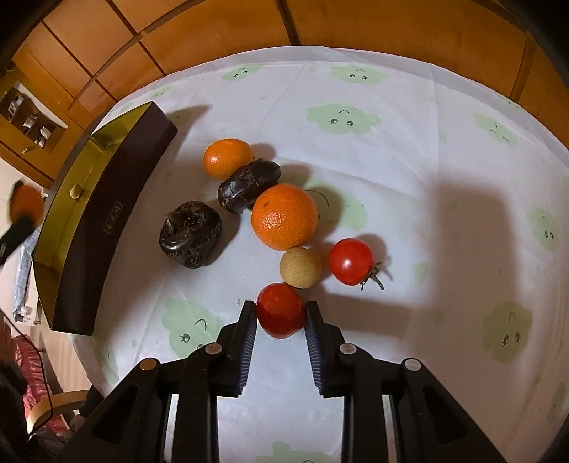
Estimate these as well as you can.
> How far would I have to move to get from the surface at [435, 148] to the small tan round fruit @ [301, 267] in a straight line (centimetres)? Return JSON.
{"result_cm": 16}
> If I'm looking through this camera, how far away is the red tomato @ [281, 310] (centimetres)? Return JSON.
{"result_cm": 11}
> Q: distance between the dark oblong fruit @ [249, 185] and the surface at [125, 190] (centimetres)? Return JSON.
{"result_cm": 15}
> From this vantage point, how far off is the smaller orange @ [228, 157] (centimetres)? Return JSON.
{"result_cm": 15}
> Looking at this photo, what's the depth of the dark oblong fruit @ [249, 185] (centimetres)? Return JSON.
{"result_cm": 13}
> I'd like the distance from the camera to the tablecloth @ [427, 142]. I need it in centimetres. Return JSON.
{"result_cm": 14}
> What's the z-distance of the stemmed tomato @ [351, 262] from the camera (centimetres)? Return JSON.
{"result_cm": 11}
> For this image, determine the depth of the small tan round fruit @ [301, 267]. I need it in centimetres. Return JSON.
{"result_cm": 12}
